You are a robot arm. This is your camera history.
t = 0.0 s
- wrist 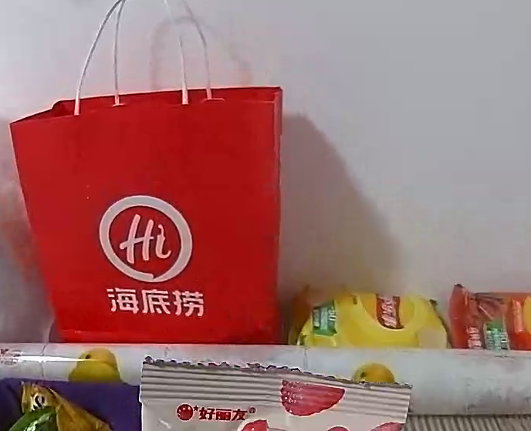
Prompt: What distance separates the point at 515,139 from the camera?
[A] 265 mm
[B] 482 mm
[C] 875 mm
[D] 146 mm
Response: B

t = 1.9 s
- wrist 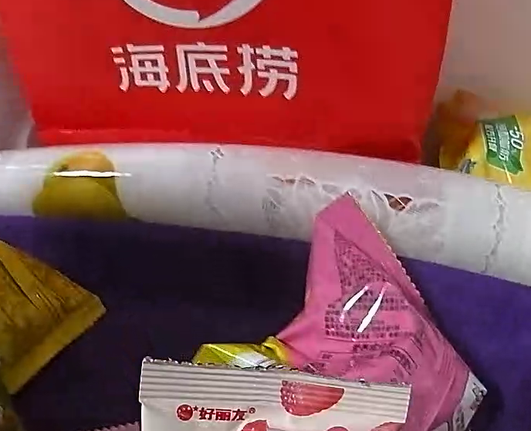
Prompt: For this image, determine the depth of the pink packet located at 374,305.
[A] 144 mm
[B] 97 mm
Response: A

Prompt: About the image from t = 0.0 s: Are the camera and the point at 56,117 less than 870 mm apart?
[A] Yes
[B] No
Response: A

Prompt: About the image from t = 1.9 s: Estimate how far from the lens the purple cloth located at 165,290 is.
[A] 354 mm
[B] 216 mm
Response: B

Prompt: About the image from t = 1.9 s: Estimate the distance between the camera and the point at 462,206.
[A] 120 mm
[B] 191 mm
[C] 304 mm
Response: B

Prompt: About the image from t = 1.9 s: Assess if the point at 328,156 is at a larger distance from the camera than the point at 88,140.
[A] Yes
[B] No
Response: B

